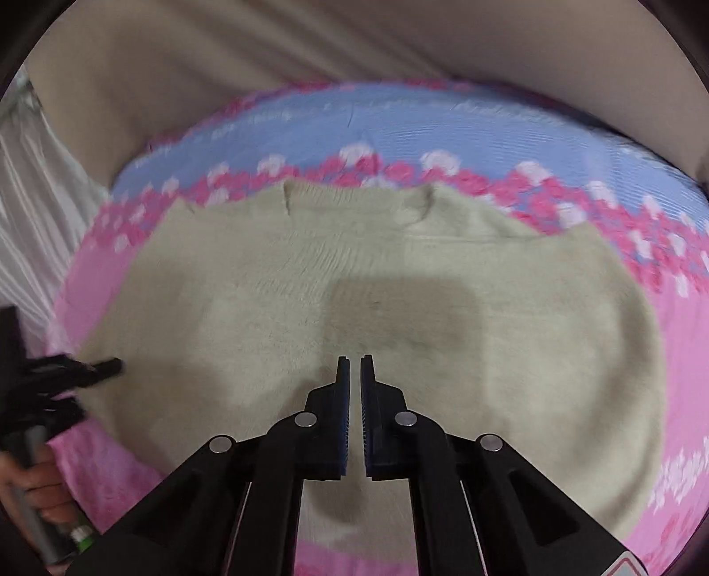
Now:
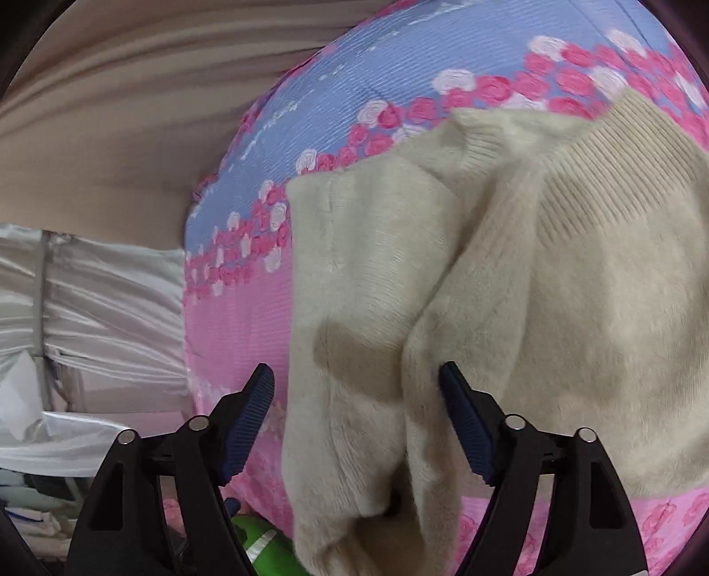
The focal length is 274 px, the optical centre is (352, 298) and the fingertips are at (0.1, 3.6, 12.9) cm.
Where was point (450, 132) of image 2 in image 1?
[417, 198]
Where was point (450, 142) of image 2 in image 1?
[412, 205]
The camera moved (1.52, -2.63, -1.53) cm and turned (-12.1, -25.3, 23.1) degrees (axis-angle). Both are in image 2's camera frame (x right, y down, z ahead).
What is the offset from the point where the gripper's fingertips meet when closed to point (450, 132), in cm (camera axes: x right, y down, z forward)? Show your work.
Match in image 1: (417, 198)
Lens distortion: too large to triangulate
Depth ≈ 14.6 cm
Right of the camera ≈ 6.4 cm
Down from the camera ≈ -10.8 cm
Offset = (right, down, depth) - fingertips = (6.4, -10.8, 14.6) - (0.1, 3.6, 12.9) = (6.3, -14.4, 1.7) cm
Between the fingers? no
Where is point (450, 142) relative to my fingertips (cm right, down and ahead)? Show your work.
Match in image 1: (412, 205)
Lens distortion: too large to triangulate
Depth ≈ 14.9 cm
Right of the camera ≈ 6.4 cm
Down from the camera ≈ -10.2 cm
Offset = (right, down, depth) - fingertips = (6.4, -10.2, 14.9) - (0.1, 3.6, 12.9) = (6.3, -13.8, 2.0) cm
Between the fingers? no
